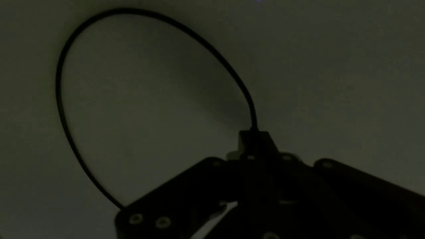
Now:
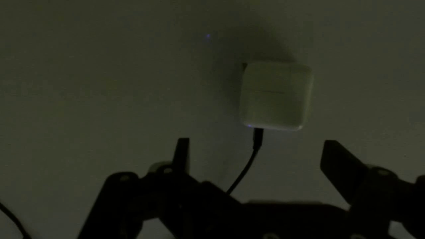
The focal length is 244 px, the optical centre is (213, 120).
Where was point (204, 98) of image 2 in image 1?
out of view
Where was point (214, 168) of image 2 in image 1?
out of view
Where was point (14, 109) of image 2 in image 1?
out of view
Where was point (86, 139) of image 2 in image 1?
out of view
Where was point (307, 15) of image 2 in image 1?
out of view
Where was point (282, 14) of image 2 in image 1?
out of view
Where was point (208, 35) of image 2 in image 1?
out of view
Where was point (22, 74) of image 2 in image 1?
out of view
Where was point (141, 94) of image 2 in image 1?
out of view
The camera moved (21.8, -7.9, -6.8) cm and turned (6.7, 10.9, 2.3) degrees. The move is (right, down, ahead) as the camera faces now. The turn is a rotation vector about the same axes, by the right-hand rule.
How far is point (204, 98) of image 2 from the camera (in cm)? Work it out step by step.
In image 1: out of view, so can't triangulate
Depth ≈ 19.5 cm
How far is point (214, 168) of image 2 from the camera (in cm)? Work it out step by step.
In image 1: out of view, so can't triangulate
Depth ≈ 21.3 cm
